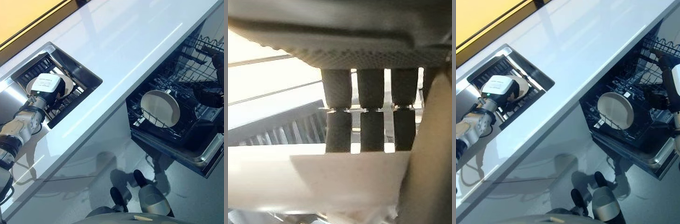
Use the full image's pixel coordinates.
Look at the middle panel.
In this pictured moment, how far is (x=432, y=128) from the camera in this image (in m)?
0.059

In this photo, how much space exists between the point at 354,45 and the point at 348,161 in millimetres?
48

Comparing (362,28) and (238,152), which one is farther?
(238,152)

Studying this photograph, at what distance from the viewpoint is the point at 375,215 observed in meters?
0.087

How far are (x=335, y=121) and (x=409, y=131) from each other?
0.150 ft

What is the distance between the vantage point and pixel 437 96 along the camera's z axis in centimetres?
5.9

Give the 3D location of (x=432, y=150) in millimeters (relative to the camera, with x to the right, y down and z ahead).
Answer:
(26, 11, 59)

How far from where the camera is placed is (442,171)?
5.4 cm

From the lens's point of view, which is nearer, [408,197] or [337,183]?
[408,197]

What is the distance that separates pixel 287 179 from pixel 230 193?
0.094ft

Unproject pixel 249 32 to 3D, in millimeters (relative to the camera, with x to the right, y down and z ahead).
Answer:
(-22, -20, 65)

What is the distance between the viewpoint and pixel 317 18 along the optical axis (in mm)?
55

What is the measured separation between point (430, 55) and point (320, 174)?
68 mm

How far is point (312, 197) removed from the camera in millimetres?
103

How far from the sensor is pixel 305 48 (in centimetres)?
7.2

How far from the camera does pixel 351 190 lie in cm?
9.1

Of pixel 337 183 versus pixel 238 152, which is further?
pixel 238 152
